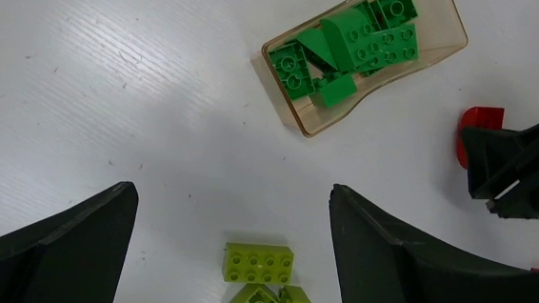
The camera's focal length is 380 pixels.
Q1. Is the green brick at (x=264, y=264) positioned right of where the gripper is? (Y/N)
A1. Y

Q2. Seen in this image, does the gripper lie right or left of the tan container at (x=442, y=33)?
A2. left

Q3. Tell me whether the green brick at (x=264, y=264) needs to go down or up in the image to reach the tan container at (x=442, y=33).
A3. up

